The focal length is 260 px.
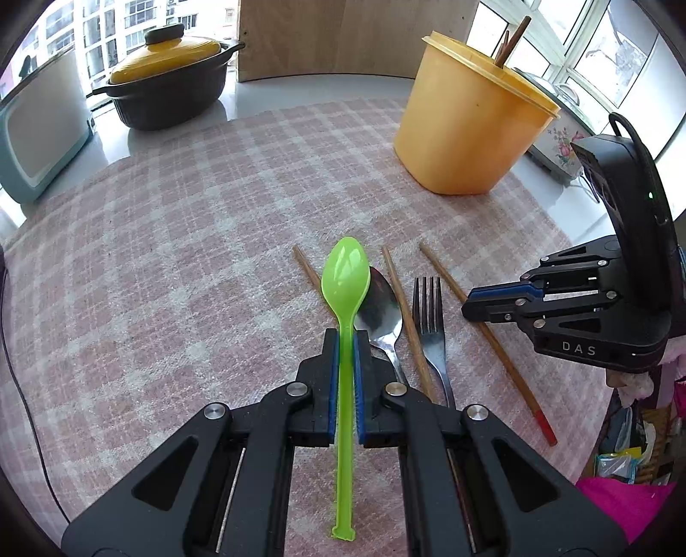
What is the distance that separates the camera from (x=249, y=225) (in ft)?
0.596

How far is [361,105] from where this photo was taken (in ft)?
1.043

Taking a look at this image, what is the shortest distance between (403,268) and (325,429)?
0.471 feet

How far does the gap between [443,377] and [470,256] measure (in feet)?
0.370

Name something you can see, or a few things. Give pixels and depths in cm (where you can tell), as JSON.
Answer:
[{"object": "floral cooker", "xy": [558, 142]}, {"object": "yellow lid", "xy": [166, 57]}, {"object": "orange tub", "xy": [467, 129], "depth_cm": 17.5}, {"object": "pale blue appliance", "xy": [39, 133]}, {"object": "green plastic spoon", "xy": [345, 274], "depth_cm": 12.8}]

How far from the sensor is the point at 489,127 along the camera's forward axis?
167 millimetres

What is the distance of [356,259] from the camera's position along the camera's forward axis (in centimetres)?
13.2

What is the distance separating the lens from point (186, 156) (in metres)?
0.205

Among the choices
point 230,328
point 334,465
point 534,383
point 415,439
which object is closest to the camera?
point 415,439

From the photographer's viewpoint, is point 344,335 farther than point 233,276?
No

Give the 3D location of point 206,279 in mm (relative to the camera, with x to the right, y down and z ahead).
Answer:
(-89, 6, 155)

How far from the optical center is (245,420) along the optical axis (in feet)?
0.221

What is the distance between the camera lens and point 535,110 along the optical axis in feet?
0.471

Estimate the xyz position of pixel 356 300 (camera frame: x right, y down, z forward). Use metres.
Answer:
(0.006, 0.014, 0.125)

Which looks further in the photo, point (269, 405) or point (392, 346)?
point (392, 346)

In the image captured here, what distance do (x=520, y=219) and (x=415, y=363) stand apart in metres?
0.242

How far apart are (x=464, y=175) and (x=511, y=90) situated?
0.344 feet

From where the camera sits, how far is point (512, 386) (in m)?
0.162
